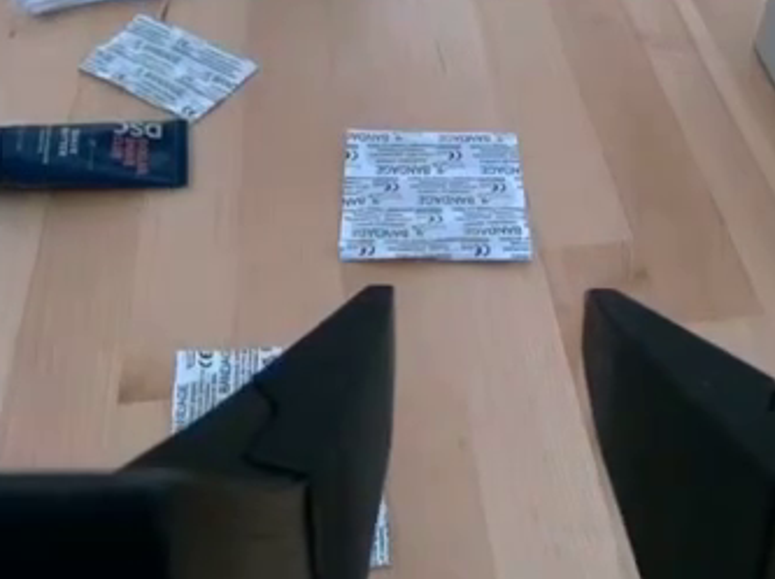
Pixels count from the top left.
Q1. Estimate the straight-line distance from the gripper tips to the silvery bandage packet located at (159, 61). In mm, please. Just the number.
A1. 378

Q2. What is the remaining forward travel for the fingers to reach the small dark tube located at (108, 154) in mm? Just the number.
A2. 260

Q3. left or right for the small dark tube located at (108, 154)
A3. left

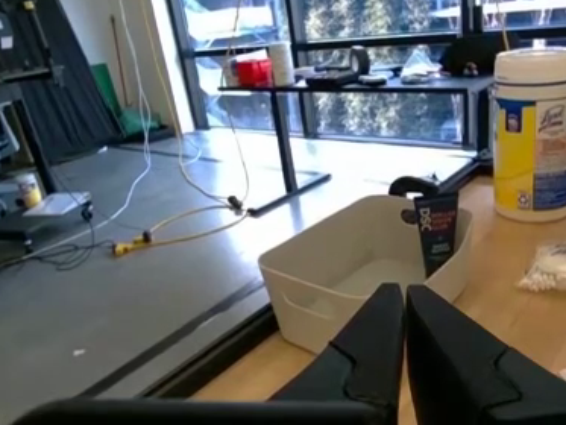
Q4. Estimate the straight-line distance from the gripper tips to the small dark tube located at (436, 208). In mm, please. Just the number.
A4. 387

